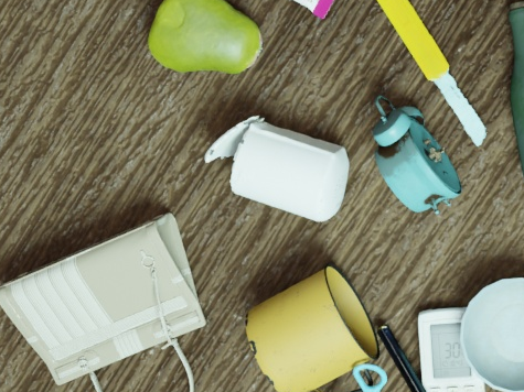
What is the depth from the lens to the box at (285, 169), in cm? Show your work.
Opposite edges: (207, 149), (343, 198)
Actual size across the view ≈ 14.1 cm
Apparent size = √((343 - 207)² + (198 - 149)²) = 145 px
Focal length ≈ 1010 px
Depth = focal length × actual size / apparent size = 1010 × 14.1 / 145 = 98.2 cm
